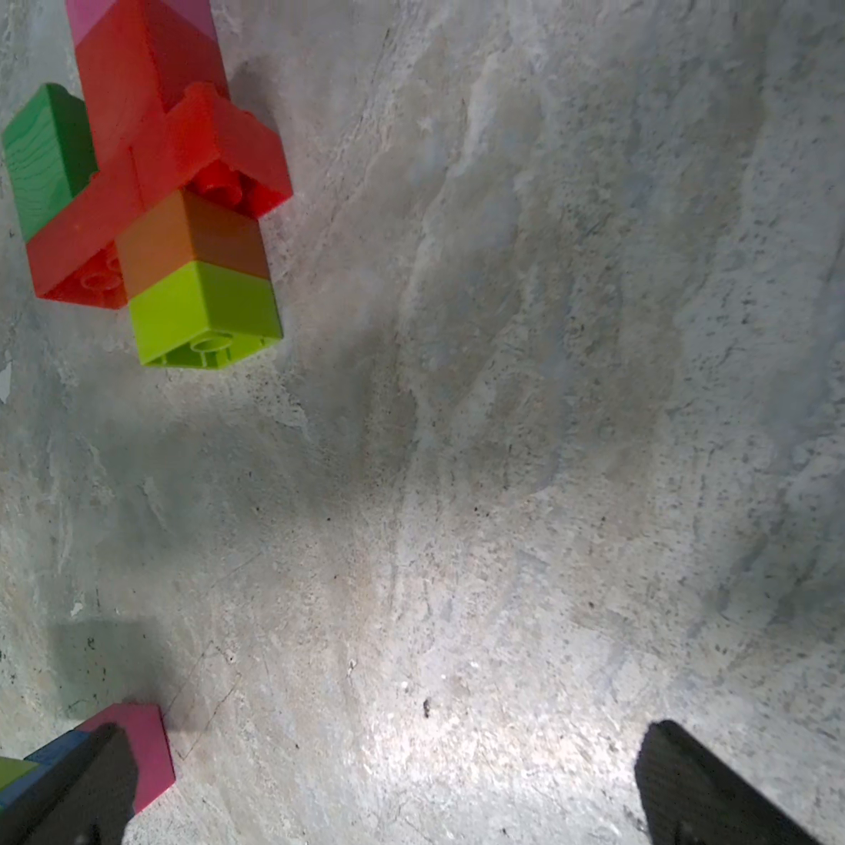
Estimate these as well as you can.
The small green lego brick at 203,318 measures 4 cm across.
